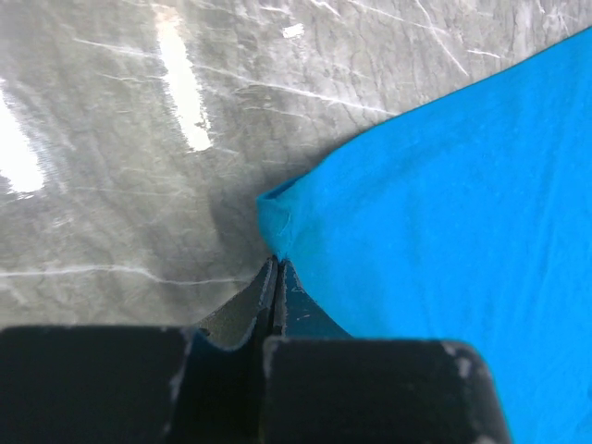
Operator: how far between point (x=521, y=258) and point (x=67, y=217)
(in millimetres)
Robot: ~336mm
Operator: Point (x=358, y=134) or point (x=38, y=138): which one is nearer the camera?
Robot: point (x=38, y=138)
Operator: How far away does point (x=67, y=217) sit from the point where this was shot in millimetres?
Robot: ~156mm
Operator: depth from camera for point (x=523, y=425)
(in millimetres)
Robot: ~391mm
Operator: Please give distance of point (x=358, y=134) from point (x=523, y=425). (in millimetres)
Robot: ~391mm
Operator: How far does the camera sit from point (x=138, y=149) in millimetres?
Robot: ~162mm
